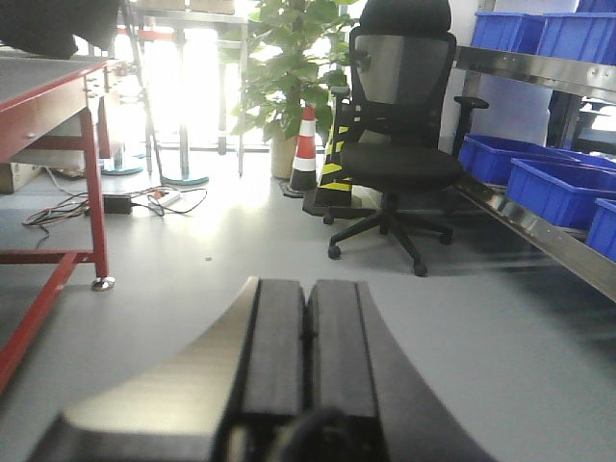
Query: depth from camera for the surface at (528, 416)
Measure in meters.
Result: Approximately 1.3 m.
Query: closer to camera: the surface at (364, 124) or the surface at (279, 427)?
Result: The closer one is the surface at (279, 427).
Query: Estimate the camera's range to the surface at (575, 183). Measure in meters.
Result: Approximately 1.9 m.
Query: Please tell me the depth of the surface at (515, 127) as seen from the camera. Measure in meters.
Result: Looks like 2.4 m.
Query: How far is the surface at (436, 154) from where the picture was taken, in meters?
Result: I'd say 2.0 m.
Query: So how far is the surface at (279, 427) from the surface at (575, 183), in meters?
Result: Looks like 2.1 m.
